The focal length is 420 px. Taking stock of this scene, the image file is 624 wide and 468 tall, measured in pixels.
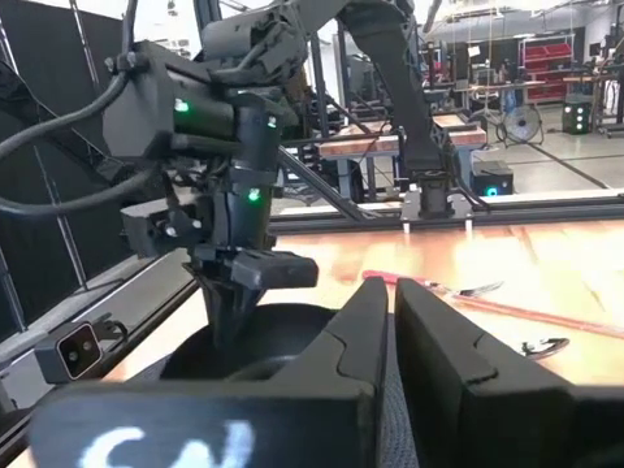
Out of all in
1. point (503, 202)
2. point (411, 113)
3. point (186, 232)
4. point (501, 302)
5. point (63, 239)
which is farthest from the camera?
point (63, 239)

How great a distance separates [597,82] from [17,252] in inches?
207.90

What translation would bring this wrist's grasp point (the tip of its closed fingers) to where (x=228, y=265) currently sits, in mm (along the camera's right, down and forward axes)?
(-82, 5, 213)

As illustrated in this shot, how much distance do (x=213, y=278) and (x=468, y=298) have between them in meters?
0.342

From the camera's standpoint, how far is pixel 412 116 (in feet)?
2.008

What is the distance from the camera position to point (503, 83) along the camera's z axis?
434.5 centimetres

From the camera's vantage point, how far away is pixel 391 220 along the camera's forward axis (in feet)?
2.704

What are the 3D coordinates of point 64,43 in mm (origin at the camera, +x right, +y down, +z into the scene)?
(-1508, -1167, 2703)

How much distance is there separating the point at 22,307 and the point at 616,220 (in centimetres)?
274.9

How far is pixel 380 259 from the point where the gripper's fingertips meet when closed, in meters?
0.594

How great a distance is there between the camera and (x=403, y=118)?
0.618 m

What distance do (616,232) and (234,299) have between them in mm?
659

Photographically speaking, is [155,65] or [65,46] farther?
[65,46]

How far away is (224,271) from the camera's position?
0.322m

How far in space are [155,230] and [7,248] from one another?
8.258ft

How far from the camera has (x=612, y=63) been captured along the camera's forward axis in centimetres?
415.9

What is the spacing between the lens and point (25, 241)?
244.2cm

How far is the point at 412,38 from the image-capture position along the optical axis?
52.5cm

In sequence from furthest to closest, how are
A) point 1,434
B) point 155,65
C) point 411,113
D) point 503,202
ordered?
1. point 503,202
2. point 411,113
3. point 1,434
4. point 155,65

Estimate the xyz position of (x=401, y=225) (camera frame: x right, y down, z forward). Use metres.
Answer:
(0.177, -0.017, 0.821)

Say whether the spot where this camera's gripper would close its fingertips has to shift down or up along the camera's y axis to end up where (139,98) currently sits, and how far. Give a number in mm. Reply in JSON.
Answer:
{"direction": "up", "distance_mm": 102}

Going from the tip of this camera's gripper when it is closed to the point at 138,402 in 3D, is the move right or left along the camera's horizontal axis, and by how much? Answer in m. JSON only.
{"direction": "left", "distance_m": 0.035}

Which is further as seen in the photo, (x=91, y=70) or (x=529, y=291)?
(x=91, y=70)

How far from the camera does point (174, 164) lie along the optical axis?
28.4cm

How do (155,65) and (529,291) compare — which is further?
(529,291)

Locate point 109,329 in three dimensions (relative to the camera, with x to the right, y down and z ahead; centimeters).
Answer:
(-23.3, 11.1, 51.0)

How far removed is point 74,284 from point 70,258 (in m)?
0.167
